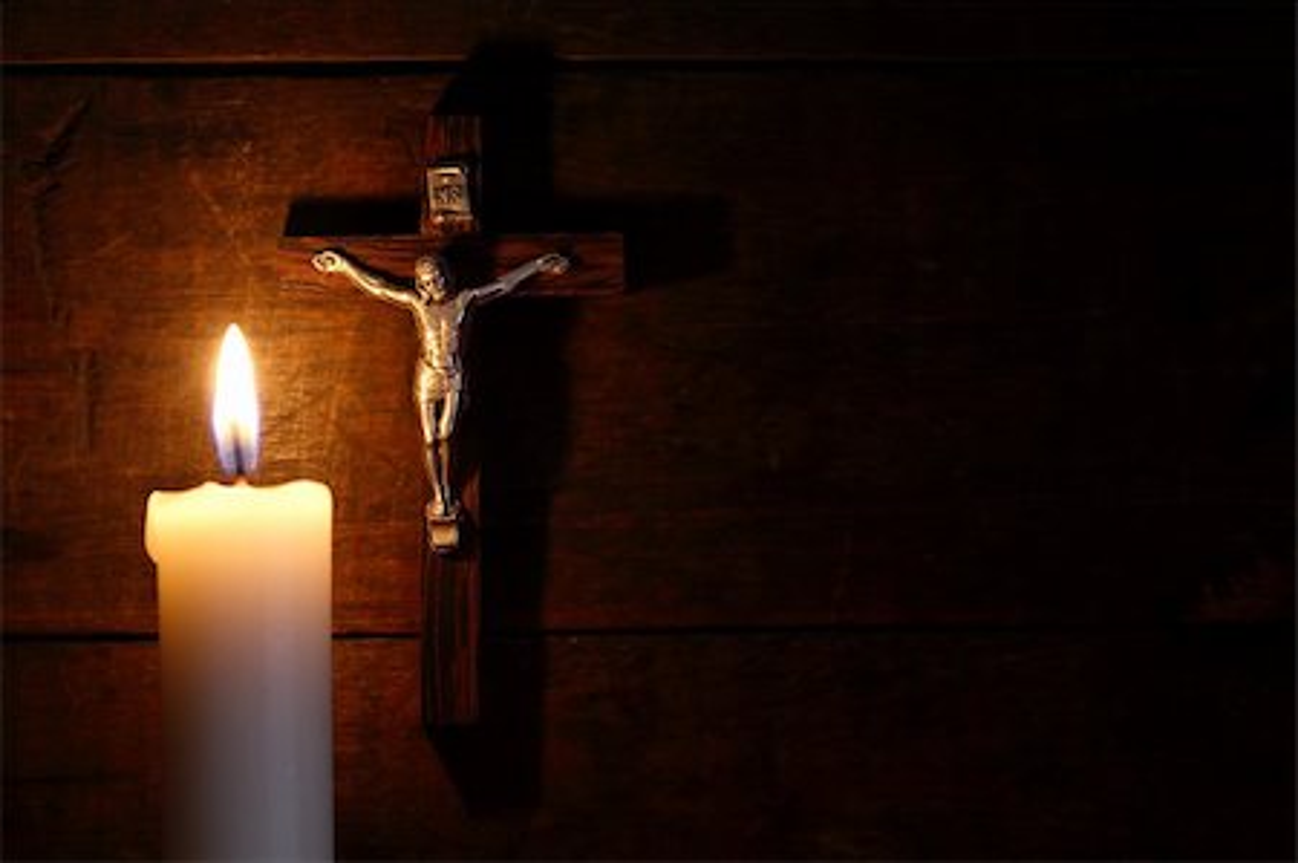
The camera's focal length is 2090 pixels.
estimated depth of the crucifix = 0.555 meters.
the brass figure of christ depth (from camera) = 0.556 meters.
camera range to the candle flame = 0.515 meters.
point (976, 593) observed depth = 0.582 meters.
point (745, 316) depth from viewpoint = 0.584 meters.
